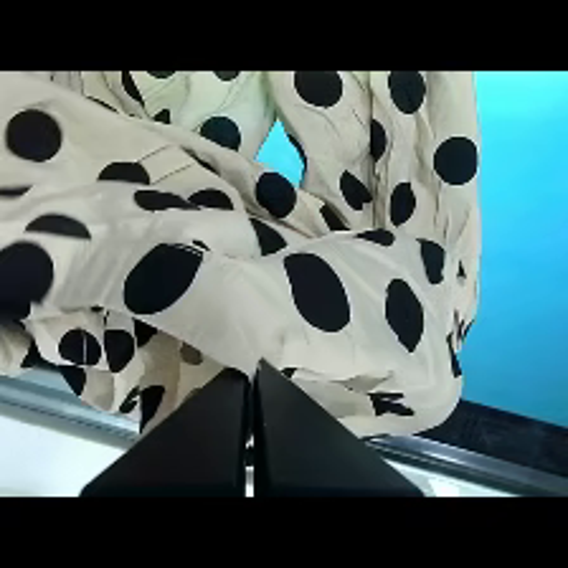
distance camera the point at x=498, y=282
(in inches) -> 14.8 in.
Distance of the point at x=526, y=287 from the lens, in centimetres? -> 37.3 cm.
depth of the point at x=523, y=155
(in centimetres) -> 34.7 cm.
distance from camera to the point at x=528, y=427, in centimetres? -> 40.8 cm.
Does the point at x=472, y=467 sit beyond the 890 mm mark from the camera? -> No.
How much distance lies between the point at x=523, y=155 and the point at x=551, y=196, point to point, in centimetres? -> 3.1 cm.
